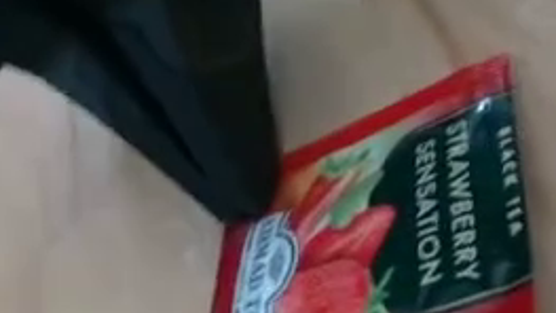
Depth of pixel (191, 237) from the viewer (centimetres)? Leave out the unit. 17.5
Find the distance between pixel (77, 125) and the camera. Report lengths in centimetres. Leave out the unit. 23.3
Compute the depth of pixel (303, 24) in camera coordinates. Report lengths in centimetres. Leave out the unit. 17.8
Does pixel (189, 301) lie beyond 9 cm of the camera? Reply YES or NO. YES
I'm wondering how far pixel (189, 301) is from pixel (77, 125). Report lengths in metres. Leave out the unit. 0.091
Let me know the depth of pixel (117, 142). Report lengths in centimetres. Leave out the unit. 21.4
